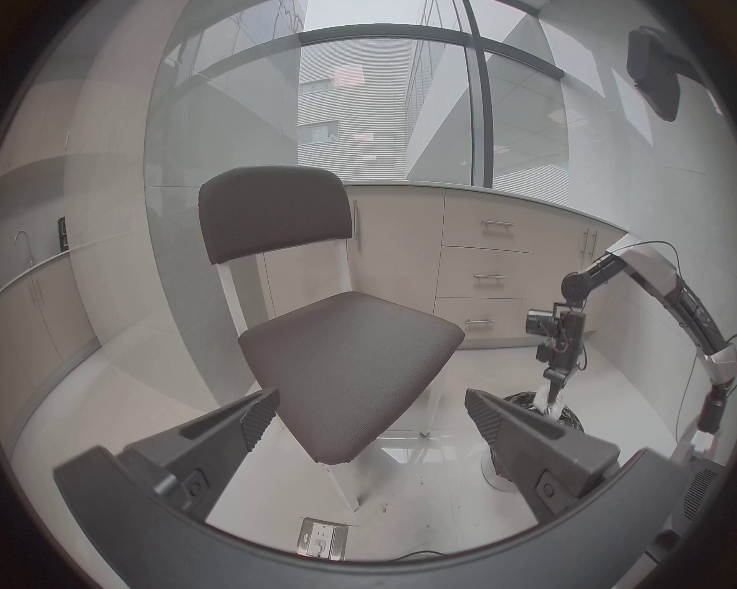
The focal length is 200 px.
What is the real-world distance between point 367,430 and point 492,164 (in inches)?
55.57

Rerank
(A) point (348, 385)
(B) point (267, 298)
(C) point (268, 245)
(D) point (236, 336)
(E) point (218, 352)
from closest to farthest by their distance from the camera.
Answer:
(A) point (348, 385), (C) point (268, 245), (E) point (218, 352), (D) point (236, 336), (B) point (267, 298)

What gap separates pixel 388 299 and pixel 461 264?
1.124 ft

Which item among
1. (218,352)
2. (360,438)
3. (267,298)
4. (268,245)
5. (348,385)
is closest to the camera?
(360,438)

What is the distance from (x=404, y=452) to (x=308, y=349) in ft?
1.655

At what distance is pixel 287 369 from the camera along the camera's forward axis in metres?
0.291

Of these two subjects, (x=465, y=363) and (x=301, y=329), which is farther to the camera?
(x=465, y=363)

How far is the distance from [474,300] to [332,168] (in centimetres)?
117.1

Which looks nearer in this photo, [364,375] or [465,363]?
[364,375]

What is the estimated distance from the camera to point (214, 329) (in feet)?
1.872

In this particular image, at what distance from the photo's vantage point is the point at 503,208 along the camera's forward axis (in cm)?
66.3

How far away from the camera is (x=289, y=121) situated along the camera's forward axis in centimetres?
90.5

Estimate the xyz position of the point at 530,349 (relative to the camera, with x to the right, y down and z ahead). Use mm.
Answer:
(961, 320, 952)

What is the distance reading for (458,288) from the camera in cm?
81.6

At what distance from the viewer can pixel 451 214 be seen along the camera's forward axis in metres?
0.698

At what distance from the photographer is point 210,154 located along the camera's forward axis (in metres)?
0.451

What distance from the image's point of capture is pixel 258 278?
2.747 feet

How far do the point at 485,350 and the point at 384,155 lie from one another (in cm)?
134.0

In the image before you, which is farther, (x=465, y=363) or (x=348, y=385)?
(x=465, y=363)

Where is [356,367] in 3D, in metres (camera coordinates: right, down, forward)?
(-0.019, 0.113, 0.300)

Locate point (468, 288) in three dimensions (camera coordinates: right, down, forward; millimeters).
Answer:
(439, -29, 813)

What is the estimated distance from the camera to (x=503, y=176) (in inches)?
39.70

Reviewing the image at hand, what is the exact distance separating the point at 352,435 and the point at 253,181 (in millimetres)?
485
